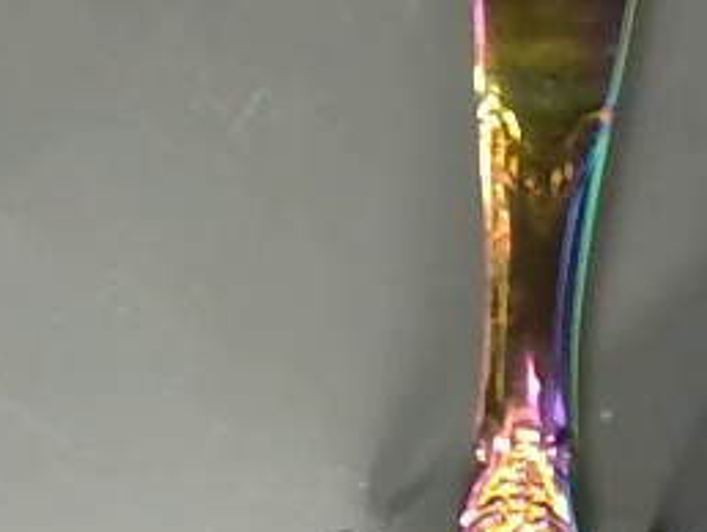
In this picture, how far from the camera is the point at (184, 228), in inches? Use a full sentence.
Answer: The range from the camera to the point at (184, 228) is 5.3 inches.
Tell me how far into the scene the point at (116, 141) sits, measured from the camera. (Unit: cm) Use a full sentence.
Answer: Measured from the camera, the point at (116, 141) is 13.1 centimetres away.
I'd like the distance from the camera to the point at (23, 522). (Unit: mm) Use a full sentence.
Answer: In this image, the depth of the point at (23, 522) is roughly 170 millimetres.
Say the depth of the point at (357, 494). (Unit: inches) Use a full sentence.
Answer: The distance between the lens and the point at (357, 494) is 5.9 inches.
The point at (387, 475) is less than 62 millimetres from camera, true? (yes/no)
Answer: no
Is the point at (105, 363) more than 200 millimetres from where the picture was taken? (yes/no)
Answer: no
